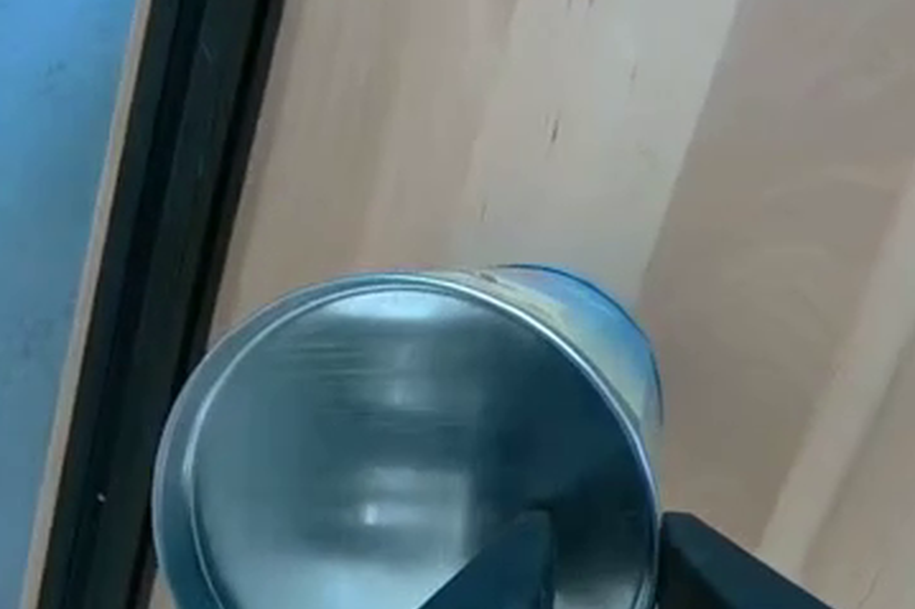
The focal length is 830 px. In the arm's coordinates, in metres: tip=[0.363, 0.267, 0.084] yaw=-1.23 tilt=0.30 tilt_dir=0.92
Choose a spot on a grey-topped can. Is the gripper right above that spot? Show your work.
Grey-topped can: pixel (396, 482)
Spot straight below the gripper: (600, 547)
Gap right in the picture ≈ -0.025 m
Gap up in the picture ≈ 0.009 m
Picture right, in the arm's axes = (cos(yaw), sin(yaw)) = (cos(-1.23), sin(-1.23)) = (0.334, -0.942)
Picture up, in the arm's axes = (-sin(yaw), cos(yaw)) = (0.942, 0.334)
Move = gap right * picture right + gap up * picture up = -0.025 * (0.334, -0.942) + 0.009 * (0.942, 0.334) = (0.000, 0.027) m
Target = tip + move = (0.363, 0.267) + (0.000, 0.027) = (0.363, 0.294) m
Distance to move = sqrt(0.000^2 + 0.027^2) = 0.027 m
Lined up (within 0.02 m)? 0.027 >= 0.02, so no
